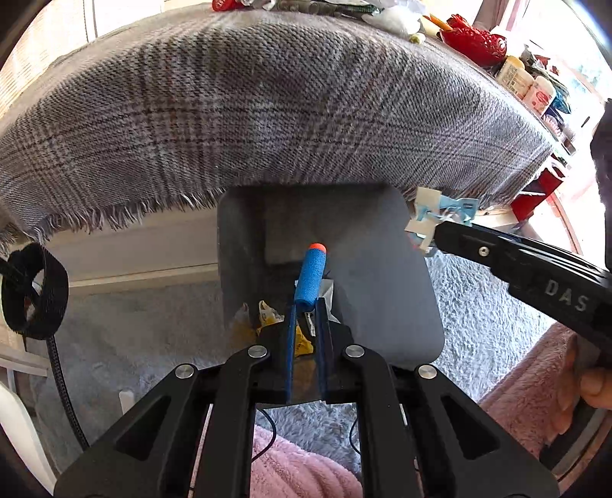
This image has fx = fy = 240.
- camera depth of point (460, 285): 19.4 inches
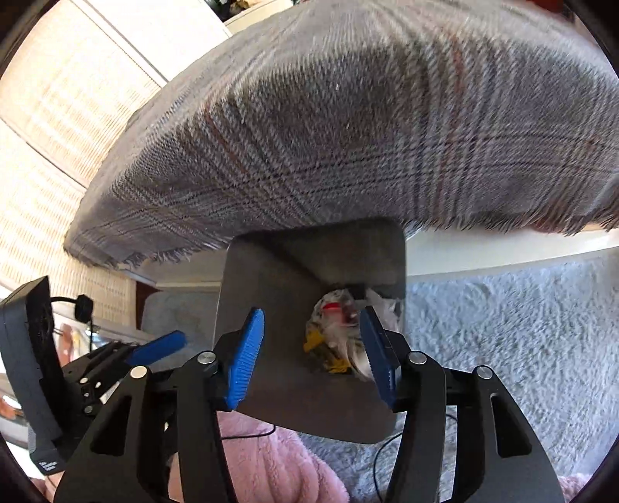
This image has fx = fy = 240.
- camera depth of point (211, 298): 21.7 inches
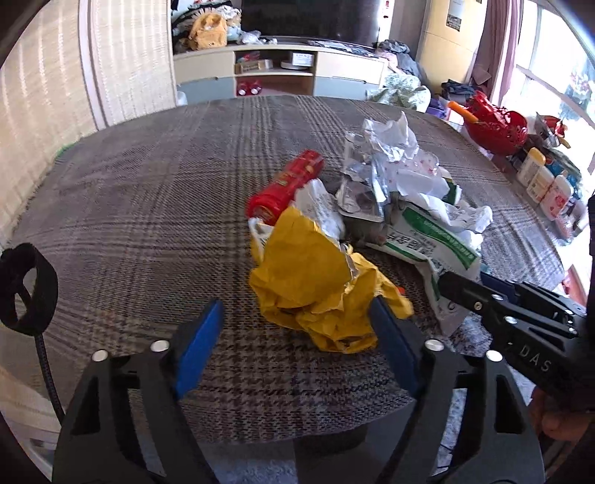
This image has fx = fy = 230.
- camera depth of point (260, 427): 3.8 inches
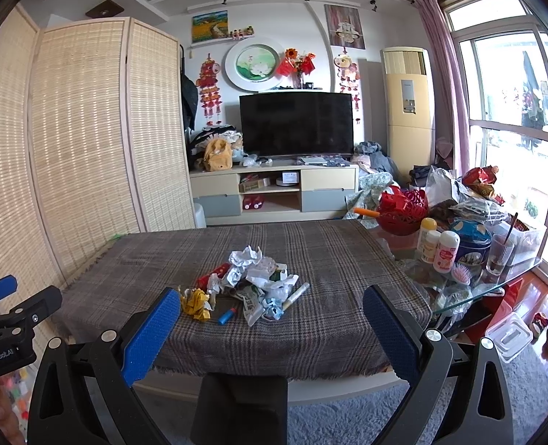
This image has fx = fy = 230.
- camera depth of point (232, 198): 73.0 inches
